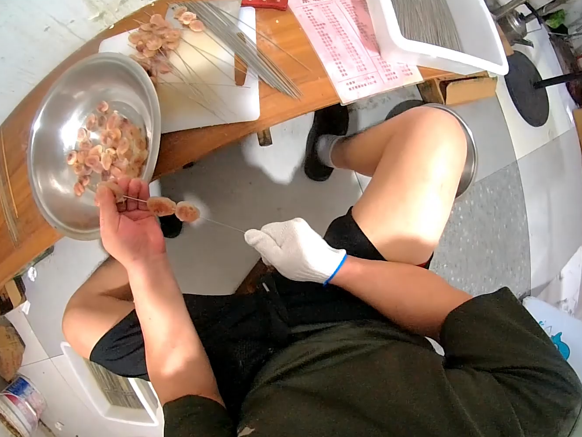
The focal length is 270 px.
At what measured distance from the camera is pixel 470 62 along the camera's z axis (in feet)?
1.21

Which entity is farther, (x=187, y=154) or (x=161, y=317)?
(x=187, y=154)

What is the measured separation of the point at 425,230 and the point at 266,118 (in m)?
0.33

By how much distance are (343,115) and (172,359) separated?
0.74 meters

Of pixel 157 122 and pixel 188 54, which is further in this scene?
pixel 188 54

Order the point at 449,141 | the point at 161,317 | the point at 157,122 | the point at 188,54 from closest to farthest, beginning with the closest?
the point at 161,317 < the point at 449,141 < the point at 157,122 < the point at 188,54

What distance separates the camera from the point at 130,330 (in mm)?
357

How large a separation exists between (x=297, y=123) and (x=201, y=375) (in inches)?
27.40

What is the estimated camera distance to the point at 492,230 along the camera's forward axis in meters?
0.88

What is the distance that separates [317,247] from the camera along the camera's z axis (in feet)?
1.23

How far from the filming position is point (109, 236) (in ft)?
0.89

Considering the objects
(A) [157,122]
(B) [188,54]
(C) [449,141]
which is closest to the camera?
(C) [449,141]

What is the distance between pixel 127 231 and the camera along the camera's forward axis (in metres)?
0.28

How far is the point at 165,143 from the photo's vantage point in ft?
1.53

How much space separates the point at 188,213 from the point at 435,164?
0.34m

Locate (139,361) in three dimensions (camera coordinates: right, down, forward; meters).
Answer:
(-0.251, 0.231, 0.342)

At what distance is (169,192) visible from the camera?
0.78 meters

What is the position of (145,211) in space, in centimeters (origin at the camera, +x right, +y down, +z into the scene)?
(-19.6, -1.0, 32.6)

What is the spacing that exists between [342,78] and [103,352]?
0.66 m

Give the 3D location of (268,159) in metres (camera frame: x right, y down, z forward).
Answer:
(-0.066, -0.172, 0.773)

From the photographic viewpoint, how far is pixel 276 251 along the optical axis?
1.207 feet

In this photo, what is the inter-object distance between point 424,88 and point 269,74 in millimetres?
606

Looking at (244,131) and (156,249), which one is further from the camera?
(244,131)
